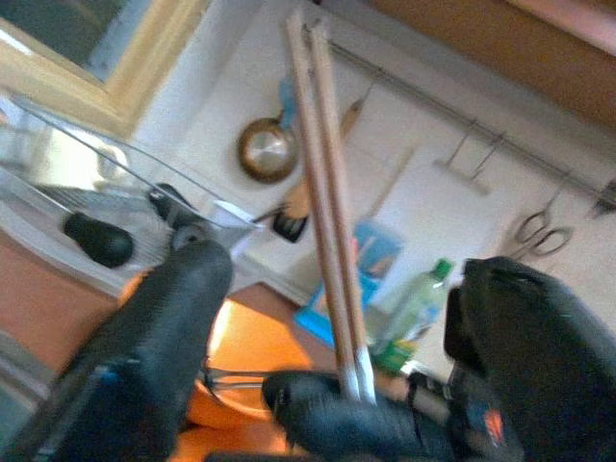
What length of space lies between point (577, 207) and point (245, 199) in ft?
2.290

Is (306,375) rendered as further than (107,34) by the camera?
No

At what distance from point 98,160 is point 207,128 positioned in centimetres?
39.4

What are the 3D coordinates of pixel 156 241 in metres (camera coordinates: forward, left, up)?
(0.552, 0.221, -0.010)

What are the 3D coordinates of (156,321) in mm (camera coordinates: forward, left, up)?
(65, 26, -15)

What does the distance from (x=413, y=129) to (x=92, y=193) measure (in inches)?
24.27

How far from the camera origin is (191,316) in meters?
0.075

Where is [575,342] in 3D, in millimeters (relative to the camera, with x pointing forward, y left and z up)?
(65, -44, -18)

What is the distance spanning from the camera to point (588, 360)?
0.205ft

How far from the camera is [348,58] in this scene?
2.731 feet

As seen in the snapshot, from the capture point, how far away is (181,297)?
0.241 ft

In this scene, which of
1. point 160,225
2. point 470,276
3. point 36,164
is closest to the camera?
point 470,276

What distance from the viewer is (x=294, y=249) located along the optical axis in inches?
34.09

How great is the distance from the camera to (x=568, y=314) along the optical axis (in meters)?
0.070

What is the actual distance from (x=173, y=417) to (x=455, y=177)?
0.828m

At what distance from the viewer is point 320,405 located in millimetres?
134

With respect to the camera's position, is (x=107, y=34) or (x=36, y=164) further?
(x=107, y=34)

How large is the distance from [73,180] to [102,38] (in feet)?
0.990

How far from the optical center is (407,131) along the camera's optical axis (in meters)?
0.825

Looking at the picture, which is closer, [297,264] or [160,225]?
[160,225]

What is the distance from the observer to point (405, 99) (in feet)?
2.702

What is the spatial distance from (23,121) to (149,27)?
28.6cm

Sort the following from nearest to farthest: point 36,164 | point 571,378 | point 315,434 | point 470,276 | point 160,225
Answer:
point 571,378, point 470,276, point 315,434, point 36,164, point 160,225
